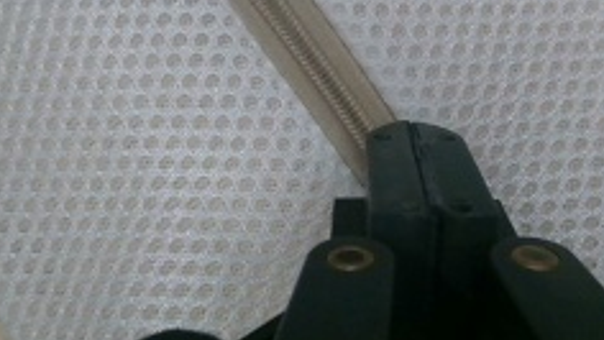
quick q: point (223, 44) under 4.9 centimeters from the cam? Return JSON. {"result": false}
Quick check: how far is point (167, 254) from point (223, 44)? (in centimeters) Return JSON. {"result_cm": 4}
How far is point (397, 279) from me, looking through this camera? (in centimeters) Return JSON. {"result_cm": 7}
